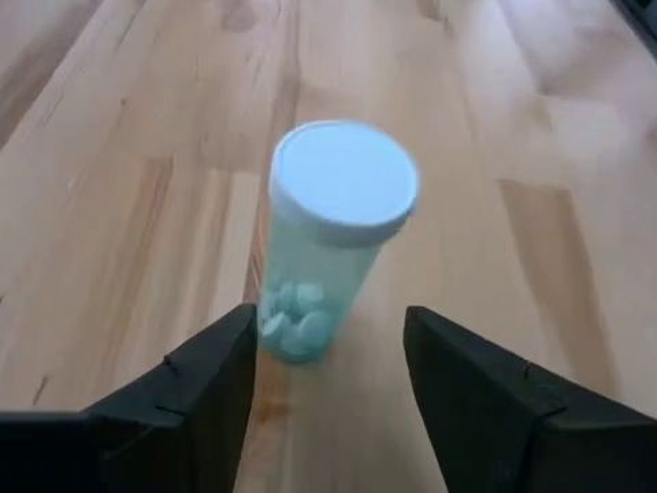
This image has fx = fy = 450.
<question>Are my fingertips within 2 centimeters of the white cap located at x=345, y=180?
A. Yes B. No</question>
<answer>B</answer>
